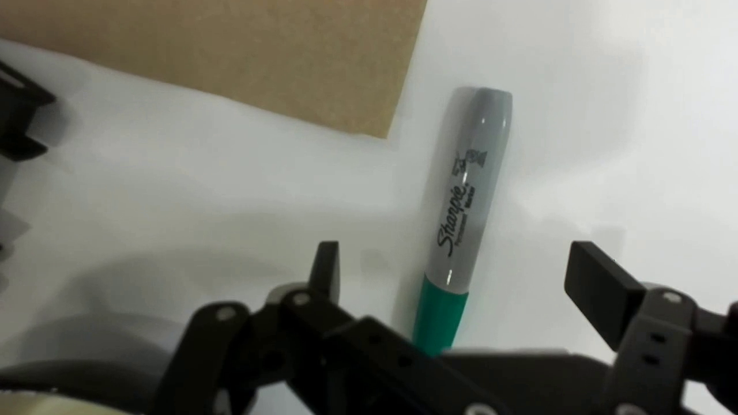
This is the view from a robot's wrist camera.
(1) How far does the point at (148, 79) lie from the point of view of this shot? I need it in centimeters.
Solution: 17.0 centimeters
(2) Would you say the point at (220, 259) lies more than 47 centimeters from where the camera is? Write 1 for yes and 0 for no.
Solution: 0
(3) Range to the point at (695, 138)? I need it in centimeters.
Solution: 17.6 centimeters
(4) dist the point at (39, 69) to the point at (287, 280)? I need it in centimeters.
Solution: 13.2 centimeters
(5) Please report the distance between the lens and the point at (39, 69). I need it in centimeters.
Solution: 16.8 centimeters
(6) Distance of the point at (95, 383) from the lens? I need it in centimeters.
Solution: 16.0 centimeters
